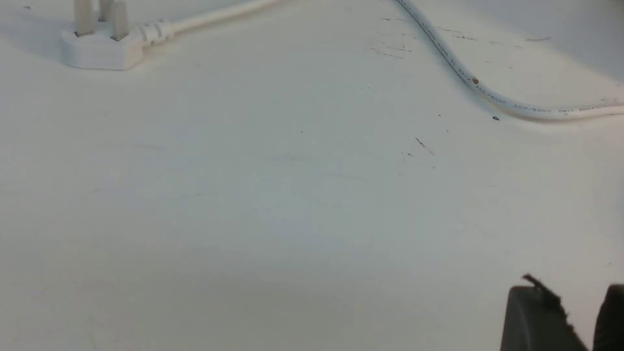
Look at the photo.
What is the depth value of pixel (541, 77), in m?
Roughly 0.40 m
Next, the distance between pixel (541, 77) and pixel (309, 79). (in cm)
Roughly 17 cm
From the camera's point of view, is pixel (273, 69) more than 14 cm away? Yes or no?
Yes
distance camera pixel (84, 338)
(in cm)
Roughly 21 cm
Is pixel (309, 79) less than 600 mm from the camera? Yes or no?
Yes
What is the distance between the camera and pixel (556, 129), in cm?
Roughly 35 cm
